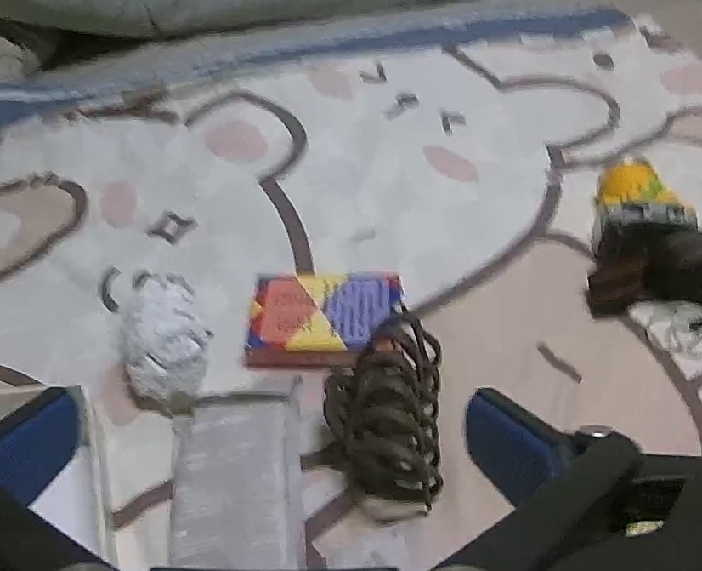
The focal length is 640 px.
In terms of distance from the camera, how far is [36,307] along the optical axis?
0.395m

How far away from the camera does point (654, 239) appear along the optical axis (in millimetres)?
381

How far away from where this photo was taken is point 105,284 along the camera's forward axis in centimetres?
41.4

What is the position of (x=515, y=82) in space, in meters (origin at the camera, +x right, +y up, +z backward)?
(0.157, 0.186, -0.559)

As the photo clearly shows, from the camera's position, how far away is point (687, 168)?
1.599 ft

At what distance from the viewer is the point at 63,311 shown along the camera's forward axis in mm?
395

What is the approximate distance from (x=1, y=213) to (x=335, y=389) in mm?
320

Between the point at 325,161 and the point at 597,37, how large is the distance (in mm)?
367

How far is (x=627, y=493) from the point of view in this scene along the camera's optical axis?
87 millimetres

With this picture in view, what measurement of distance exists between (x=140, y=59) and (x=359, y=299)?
1.475 feet

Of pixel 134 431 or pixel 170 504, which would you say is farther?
pixel 134 431

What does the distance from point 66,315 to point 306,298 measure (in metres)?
0.163

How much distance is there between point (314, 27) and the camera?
2.225 feet

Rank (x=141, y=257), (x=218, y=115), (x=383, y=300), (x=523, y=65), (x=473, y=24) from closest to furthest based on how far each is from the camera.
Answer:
(x=383, y=300) → (x=141, y=257) → (x=218, y=115) → (x=523, y=65) → (x=473, y=24)

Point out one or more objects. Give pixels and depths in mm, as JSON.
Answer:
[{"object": "dark strap", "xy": [686, 264], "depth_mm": 359}, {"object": "colourful small box", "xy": [325, 318], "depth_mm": 370}, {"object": "crumpled paper ball", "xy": [165, 337], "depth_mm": 337}, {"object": "brown coiled hair clip", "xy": [389, 409], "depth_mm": 285}, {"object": "grey flat bar", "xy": [238, 470], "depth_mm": 291}]

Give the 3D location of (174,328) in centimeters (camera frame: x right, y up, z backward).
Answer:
(-9.7, -2.4, -34.3)

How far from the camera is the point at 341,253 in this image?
426 millimetres

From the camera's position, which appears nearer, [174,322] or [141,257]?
[174,322]
